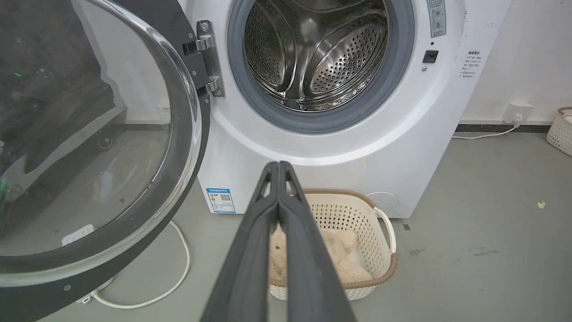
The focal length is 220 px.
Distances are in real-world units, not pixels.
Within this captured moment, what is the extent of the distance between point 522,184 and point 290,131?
0.93m

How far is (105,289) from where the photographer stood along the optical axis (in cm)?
54.1

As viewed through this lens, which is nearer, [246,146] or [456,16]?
[456,16]

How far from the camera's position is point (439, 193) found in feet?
2.49

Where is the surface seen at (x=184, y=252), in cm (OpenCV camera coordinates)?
(-28.5, 27.7, 61.4)

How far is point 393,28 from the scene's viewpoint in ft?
1.24

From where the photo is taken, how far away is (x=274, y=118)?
1.612ft

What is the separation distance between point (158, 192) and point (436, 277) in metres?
0.67

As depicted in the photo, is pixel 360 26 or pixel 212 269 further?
pixel 360 26

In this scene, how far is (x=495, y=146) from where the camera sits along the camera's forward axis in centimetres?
95.1

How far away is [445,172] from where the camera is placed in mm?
840

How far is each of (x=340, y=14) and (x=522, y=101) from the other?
0.97 metres

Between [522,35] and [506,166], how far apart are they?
51.7cm

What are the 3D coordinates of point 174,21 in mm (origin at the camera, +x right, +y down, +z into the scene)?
(-162, -196, 311)

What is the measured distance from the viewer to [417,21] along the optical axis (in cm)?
36.1

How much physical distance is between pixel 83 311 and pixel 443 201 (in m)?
1.08

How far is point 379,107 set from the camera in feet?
1.51

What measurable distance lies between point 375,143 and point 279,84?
443 millimetres

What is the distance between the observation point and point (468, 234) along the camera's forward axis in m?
0.63

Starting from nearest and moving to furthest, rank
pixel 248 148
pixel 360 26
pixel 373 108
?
1. pixel 373 108
2. pixel 248 148
3. pixel 360 26

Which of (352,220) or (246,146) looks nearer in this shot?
(246,146)

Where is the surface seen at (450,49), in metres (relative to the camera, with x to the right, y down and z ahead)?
(0.296, -0.189, 0.377)

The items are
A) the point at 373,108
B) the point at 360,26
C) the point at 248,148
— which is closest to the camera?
the point at 373,108
